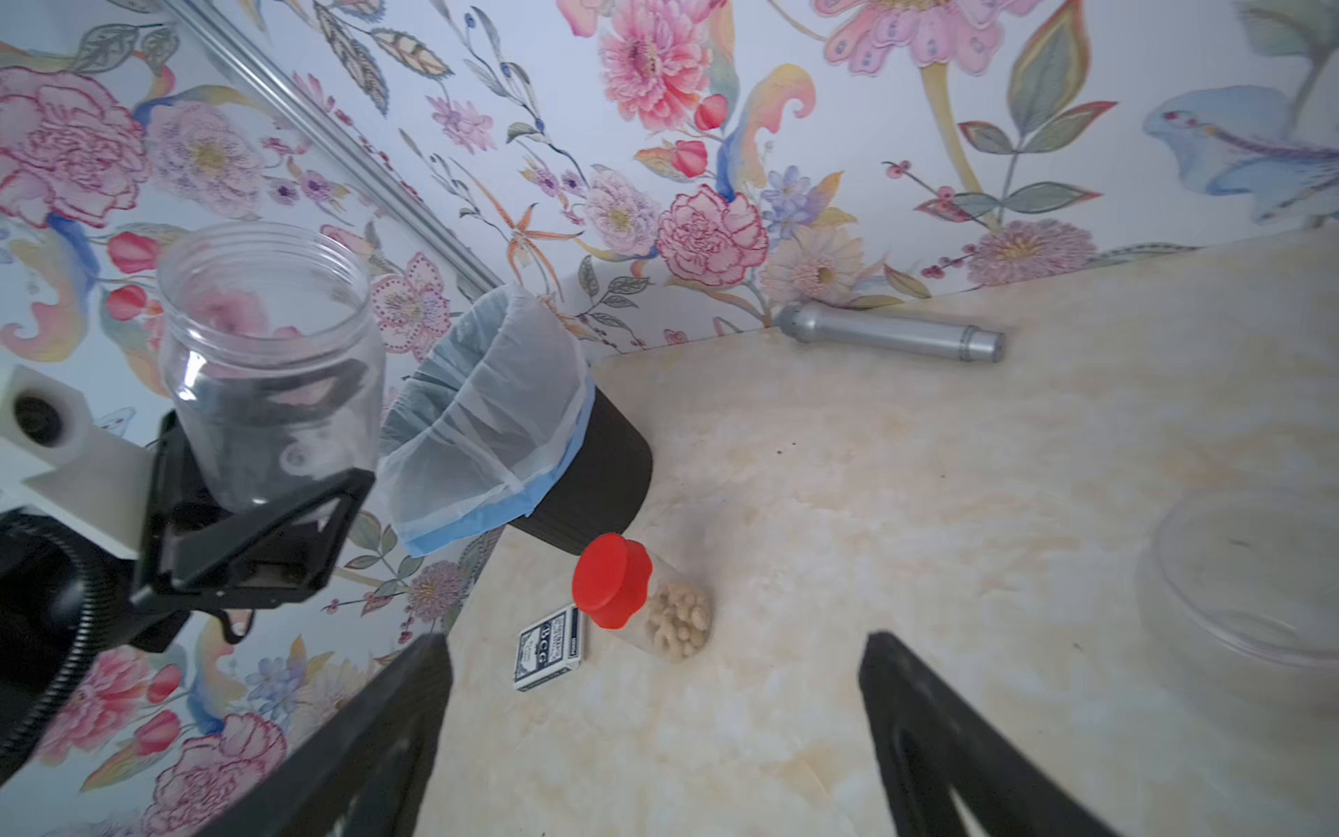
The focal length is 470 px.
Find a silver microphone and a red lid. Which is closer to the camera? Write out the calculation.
Silver microphone: at (811, 321), depth ≈ 54.4 cm
Red lid: at (611, 577), depth ≈ 39.3 cm
Compare the depths: 39.3 < 54.4
Closer: red lid
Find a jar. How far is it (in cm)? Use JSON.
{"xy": [272, 356], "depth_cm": 19.2}
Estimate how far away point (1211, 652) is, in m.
0.256
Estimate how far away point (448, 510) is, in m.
0.473
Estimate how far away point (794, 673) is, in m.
0.384
